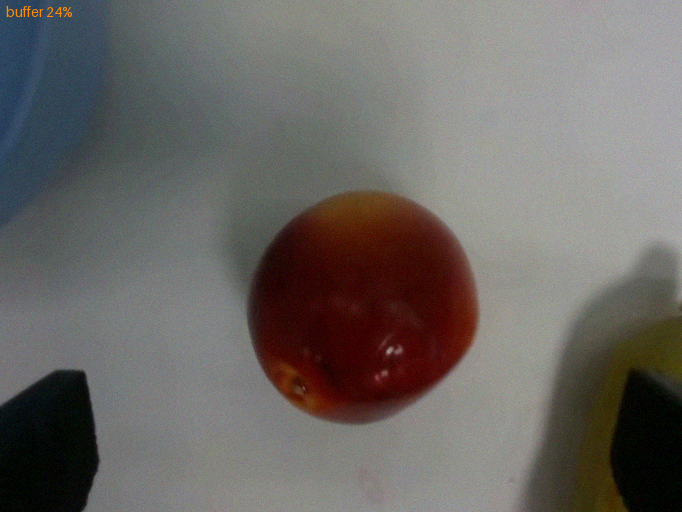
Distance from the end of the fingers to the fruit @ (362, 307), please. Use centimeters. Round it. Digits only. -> 6
